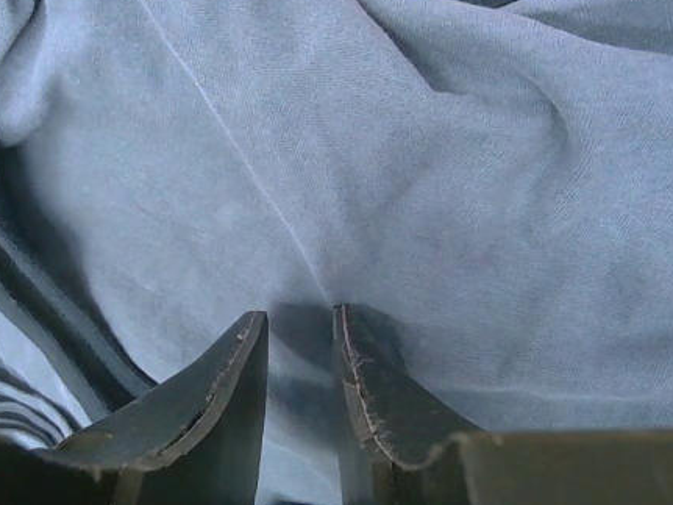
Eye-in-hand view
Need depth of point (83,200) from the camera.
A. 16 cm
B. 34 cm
A.
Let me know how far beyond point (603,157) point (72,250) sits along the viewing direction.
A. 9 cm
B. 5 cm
B.
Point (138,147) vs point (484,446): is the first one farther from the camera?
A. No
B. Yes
B.
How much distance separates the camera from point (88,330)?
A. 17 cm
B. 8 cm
A.
